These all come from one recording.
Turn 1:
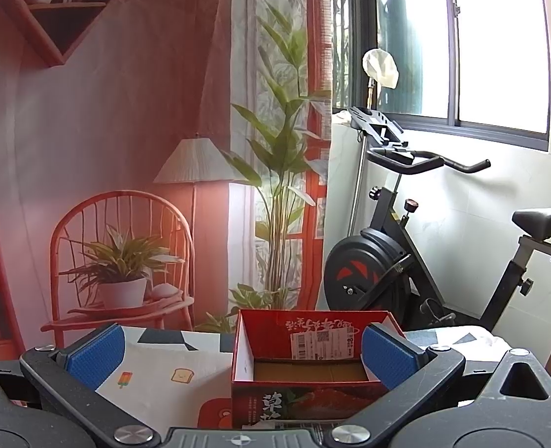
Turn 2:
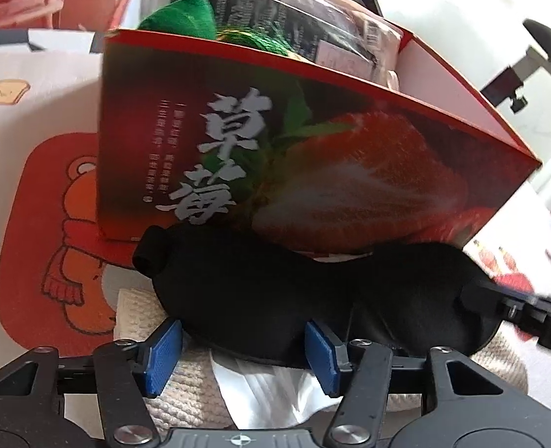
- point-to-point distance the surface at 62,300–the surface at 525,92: 1.282m.
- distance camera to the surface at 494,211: 0.273m.
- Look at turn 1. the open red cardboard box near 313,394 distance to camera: 0.493m.
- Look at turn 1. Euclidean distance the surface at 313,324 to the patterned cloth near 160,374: 0.325m.
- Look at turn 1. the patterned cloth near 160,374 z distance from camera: 0.668m.
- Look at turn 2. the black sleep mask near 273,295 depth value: 0.176m.
